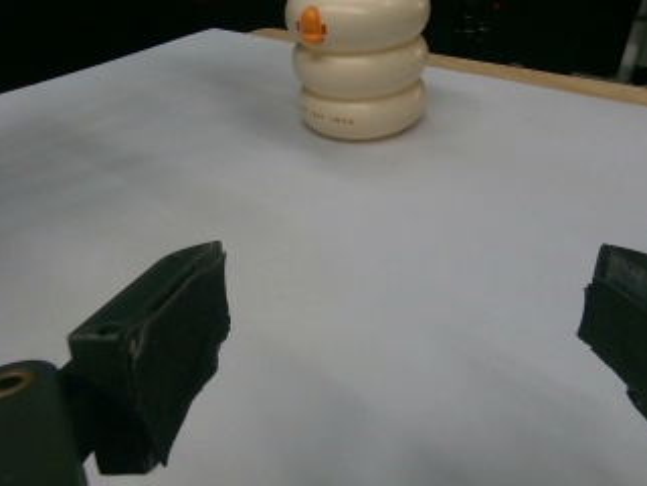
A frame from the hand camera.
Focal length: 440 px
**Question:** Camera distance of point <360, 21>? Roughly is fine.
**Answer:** ~275 mm.

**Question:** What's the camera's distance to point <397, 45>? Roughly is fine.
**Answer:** ~296 mm.

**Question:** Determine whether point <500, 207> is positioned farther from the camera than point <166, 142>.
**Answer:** No.

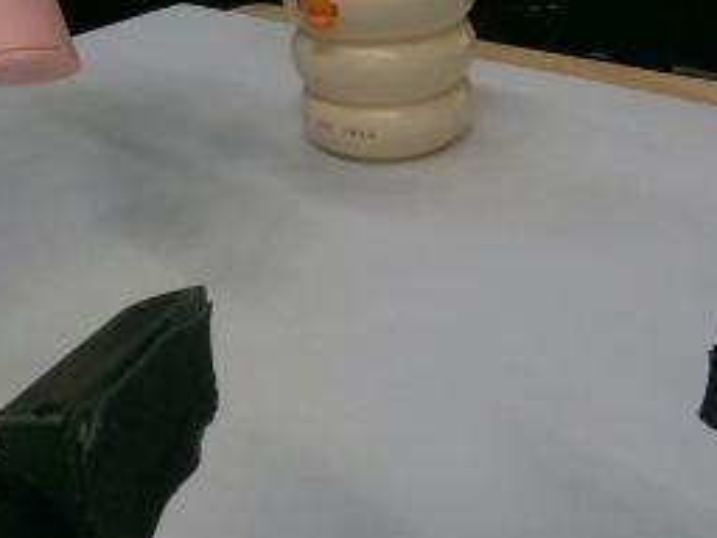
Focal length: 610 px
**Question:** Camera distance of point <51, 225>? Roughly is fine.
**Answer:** ~318 mm.

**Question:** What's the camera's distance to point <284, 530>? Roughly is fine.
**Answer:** ~172 mm.

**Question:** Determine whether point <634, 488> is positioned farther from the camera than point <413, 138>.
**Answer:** No.

